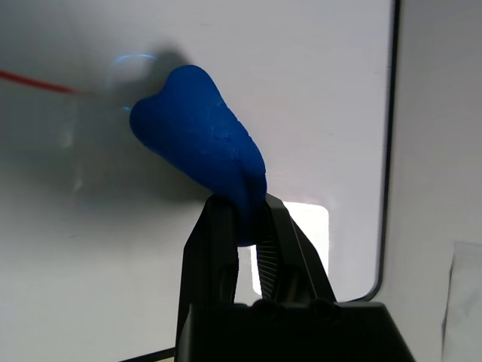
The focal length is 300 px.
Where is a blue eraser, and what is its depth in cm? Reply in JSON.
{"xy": [199, 147], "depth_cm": 11.5}
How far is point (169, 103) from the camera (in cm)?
11.3
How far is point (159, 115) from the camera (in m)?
0.11
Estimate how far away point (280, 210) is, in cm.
11.4
